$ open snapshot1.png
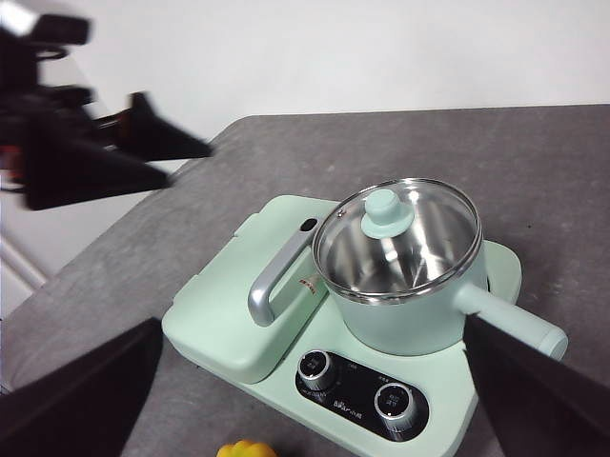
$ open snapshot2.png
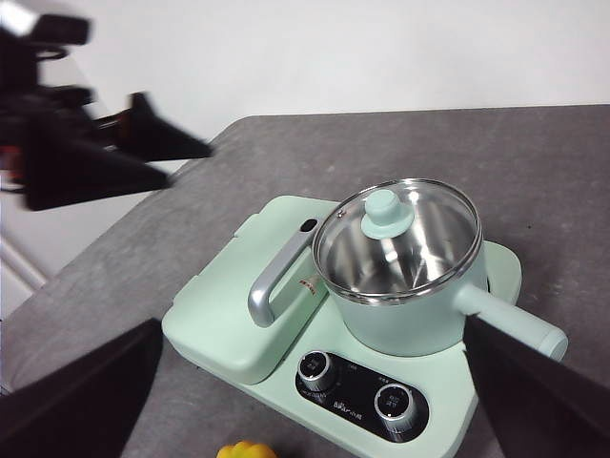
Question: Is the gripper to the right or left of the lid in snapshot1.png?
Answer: left

